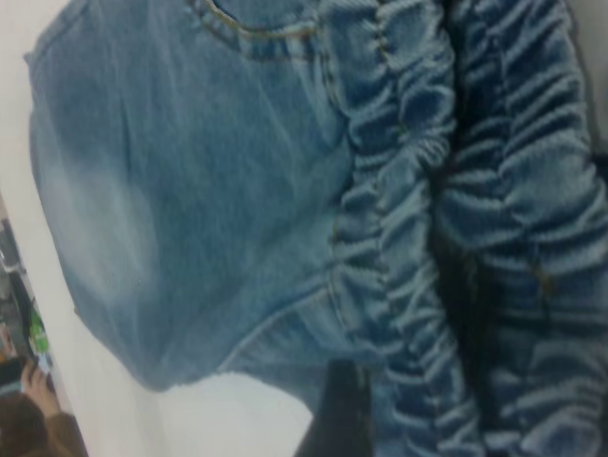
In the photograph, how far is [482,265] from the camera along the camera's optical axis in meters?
0.148

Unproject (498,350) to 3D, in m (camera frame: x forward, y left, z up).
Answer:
(0.146, -0.043, -0.027)

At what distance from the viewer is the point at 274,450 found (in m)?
0.354

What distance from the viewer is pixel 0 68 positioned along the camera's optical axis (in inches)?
26.54

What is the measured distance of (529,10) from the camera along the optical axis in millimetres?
138

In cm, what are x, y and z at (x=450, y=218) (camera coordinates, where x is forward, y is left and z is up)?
(15.1, -3.4, 0.2)

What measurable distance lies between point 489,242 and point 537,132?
0.026 m

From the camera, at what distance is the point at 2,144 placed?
0.792 meters

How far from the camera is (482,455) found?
0.140m

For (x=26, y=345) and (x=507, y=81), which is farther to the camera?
(x=26, y=345)

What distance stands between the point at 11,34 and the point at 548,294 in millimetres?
586

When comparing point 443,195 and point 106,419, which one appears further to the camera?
point 106,419

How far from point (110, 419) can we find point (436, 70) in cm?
64.8

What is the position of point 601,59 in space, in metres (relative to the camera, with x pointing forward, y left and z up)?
(0.136, -0.061, 0.035)

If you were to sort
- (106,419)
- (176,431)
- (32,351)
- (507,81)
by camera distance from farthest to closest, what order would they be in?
(32,351), (106,419), (176,431), (507,81)

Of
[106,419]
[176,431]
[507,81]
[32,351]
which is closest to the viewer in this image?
[507,81]

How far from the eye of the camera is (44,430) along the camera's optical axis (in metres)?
2.214

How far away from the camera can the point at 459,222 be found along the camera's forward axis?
150mm

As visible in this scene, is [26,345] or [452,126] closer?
[452,126]

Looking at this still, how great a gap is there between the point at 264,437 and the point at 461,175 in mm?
250

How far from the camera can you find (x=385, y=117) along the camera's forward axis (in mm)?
168

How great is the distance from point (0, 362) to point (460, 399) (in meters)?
2.966

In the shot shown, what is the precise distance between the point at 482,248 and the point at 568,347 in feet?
0.089
